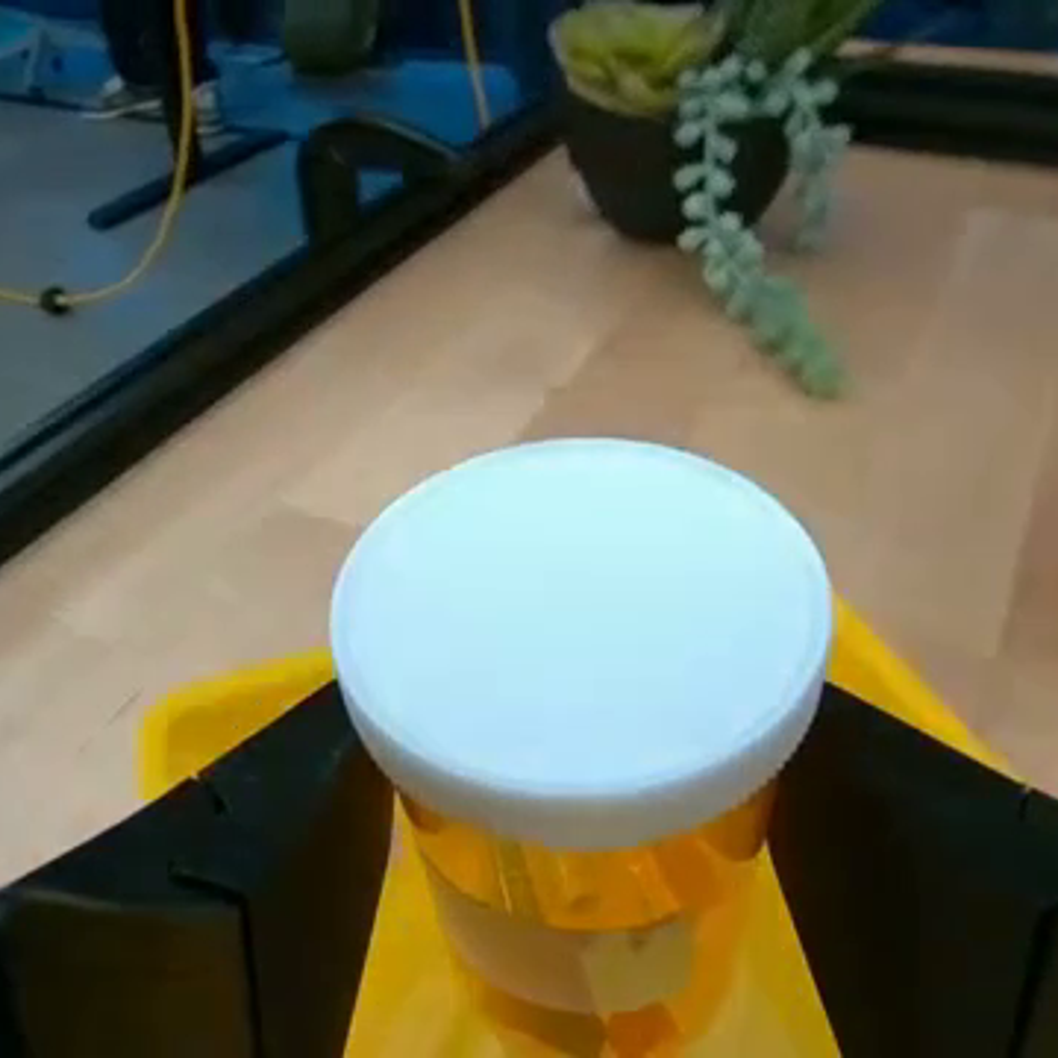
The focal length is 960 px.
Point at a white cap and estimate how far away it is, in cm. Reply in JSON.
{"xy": [583, 621], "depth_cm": 8.1}
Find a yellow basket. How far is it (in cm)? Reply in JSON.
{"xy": [224, 700], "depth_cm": 14.6}
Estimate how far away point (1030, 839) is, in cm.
6.4
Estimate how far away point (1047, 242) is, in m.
0.37
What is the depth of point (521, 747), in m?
0.07
